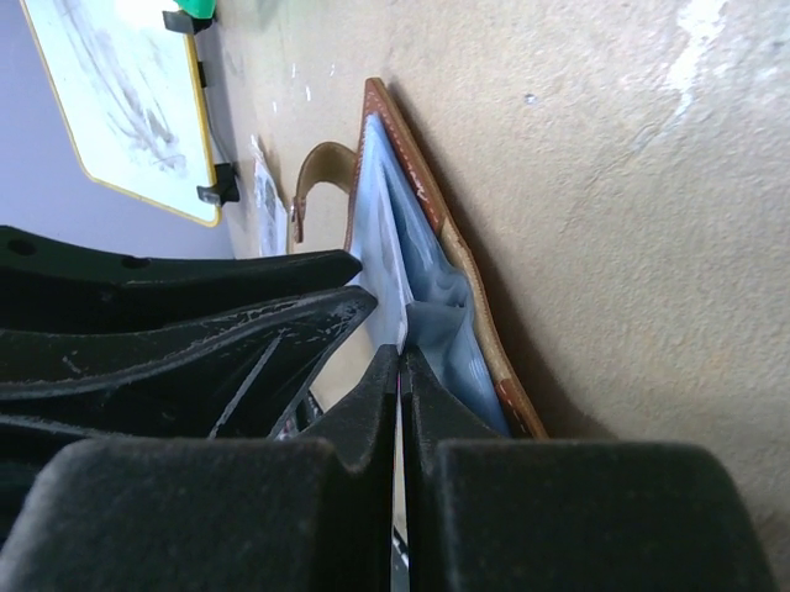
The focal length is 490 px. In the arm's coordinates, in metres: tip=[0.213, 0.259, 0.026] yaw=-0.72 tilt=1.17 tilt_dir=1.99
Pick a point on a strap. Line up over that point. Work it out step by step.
Strap: pixel (330, 163)
Spot straight below the gripper: (448, 340)
Offset right in the picture ~ -0.067 m
Offset up in the picture ~ 0.044 m
Picture right, in the arm's axes = (cos(yaw), sin(yaw)) = (cos(-0.72), sin(-0.72)) = (0.752, -0.659)
Picture up, in the arm's axes = (-sin(yaw), cos(yaw)) = (0.659, 0.752)
Move = offset right * picture right + offset up * picture up = -0.067 * (0.752, -0.659) + 0.044 * (0.659, 0.752) = (-0.021, 0.077) m
Goal = tip + move = (0.213, 0.259) + (-0.021, 0.077) = (0.192, 0.336) m
Length of the move = sqrt((-0.021)**2 + 0.077**2) = 0.080 m
Lined up already (within 0.02 m)? 0.080 >= 0.02, so no
